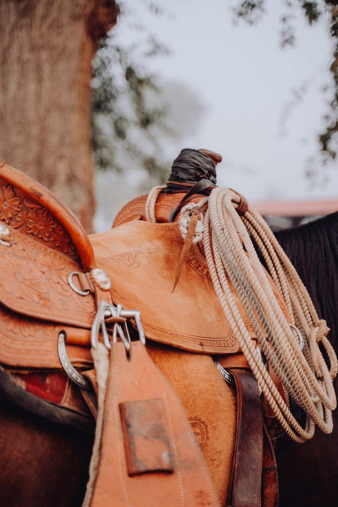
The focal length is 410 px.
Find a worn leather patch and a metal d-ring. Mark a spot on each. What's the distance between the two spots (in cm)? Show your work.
Worn leather patch: at (145, 437), depth ~ 48.9 cm
Metal d-ring: at (69, 364), depth ~ 52.0 cm
Offset in the image plane ~ 12.5 cm
Depth offset = 52.0 - 48.9 = 3.1 cm
Total distance = sqrt(offset in the image plane**2 + depth offset**2) = sqrt(12.5**2 + 3.1**2) = 12.9 cm
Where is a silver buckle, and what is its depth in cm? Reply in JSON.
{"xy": [117, 327], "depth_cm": 56.6}
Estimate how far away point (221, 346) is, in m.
0.679
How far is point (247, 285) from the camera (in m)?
0.685
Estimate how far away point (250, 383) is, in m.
0.662
